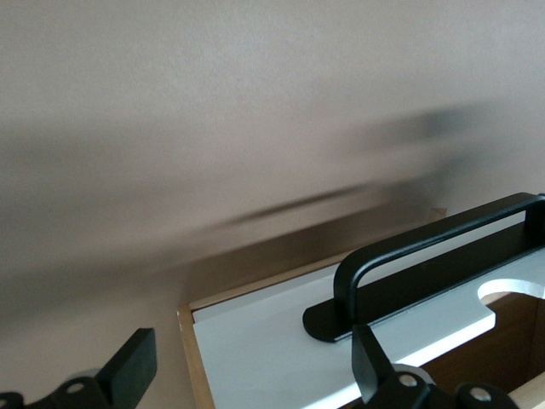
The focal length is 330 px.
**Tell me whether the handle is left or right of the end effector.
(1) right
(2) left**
(1)

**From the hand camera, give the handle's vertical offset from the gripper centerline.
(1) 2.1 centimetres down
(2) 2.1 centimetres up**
(2)

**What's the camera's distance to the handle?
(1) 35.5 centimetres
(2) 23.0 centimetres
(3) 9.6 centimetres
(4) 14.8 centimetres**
(2)

